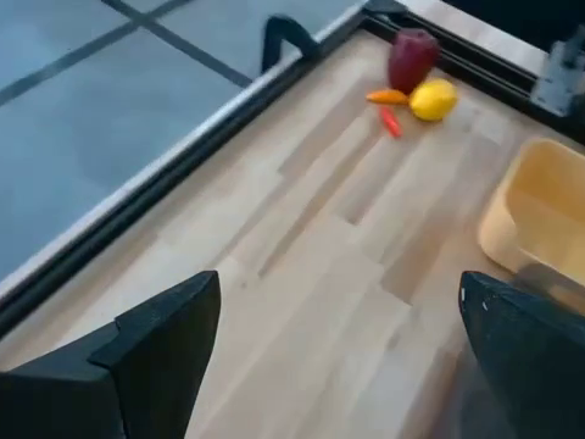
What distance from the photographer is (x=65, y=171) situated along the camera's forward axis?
146.4 centimetres

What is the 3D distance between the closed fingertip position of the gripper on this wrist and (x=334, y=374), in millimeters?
272

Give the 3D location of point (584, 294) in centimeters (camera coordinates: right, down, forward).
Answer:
(25.9, 6.6, 33.6)

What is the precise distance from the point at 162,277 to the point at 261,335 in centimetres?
11.1

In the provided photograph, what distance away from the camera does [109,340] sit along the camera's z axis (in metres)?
0.068

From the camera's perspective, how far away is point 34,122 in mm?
1566

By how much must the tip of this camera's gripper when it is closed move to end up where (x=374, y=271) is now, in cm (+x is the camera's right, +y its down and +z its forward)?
(7.2, 3.4, 30.2)

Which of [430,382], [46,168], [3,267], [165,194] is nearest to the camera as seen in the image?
[430,382]

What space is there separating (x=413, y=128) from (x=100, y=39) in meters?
1.834

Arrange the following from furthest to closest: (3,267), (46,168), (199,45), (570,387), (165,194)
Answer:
1. (199,45)
2. (46,168)
3. (3,267)
4. (165,194)
5. (570,387)

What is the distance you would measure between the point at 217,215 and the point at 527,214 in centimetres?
36.7

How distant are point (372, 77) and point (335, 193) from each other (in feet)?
0.728

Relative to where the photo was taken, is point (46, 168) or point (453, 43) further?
point (46, 168)

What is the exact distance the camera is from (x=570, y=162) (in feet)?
1.402

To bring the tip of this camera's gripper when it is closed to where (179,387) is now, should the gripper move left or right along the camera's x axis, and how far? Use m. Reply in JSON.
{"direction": "left", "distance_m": 0.038}

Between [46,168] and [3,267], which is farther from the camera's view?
[46,168]

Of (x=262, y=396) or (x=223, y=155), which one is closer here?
(x=262, y=396)

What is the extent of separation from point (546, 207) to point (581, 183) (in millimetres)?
50

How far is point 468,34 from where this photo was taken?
649 mm

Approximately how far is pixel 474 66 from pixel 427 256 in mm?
349

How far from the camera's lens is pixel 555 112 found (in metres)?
0.545

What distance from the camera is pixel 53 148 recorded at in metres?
1.513

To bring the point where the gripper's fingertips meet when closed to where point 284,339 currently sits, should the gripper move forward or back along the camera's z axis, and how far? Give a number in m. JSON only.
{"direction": "forward", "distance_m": 0.255}

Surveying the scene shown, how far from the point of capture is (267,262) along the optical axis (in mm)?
404

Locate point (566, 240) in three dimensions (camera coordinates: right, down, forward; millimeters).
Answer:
(324, 25, 451)

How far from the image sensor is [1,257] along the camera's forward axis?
1.277 meters

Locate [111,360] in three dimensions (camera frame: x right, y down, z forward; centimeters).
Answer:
(-2.8, 2.2, 6.1)
